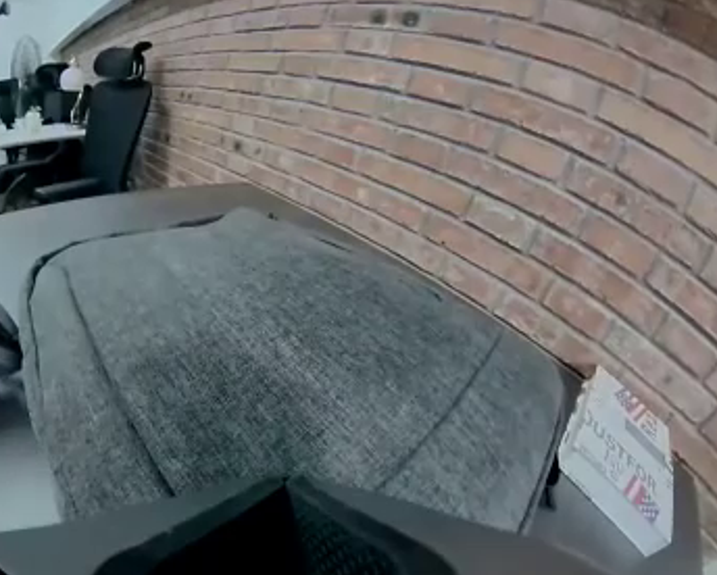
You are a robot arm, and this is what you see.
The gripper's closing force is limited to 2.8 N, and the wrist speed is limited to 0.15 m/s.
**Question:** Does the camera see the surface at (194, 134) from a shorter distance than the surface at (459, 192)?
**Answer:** no

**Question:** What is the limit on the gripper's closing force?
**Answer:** 2.8 N.

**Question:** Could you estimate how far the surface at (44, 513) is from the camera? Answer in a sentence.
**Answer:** The depth is 10.6 centimetres.

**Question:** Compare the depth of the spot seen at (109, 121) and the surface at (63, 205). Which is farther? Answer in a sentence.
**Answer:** The spot seen at (109, 121) is the farther one.

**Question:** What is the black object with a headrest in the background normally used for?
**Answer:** Sitting at a desk.

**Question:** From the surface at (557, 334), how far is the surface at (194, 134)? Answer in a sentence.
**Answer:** They're about 117.1 centimetres apart.

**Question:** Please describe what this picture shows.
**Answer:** A grey fabric item lies on a flat surface beside a brick wall, with a white printed box to its right and a black chair near a desk in the background.

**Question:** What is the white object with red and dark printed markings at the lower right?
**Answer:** It is a small white box with printed lettering on it.

